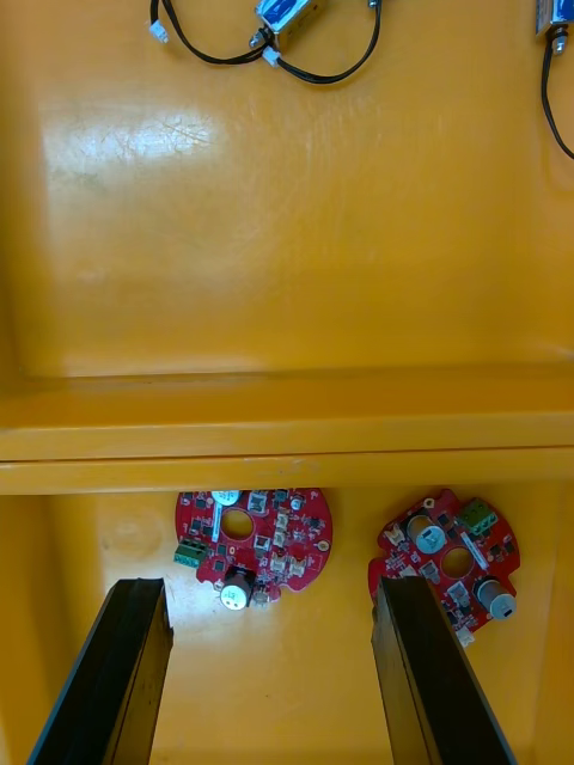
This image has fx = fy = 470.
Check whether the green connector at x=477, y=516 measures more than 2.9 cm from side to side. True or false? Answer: False
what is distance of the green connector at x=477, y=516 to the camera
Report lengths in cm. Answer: Approx. 26.1 cm
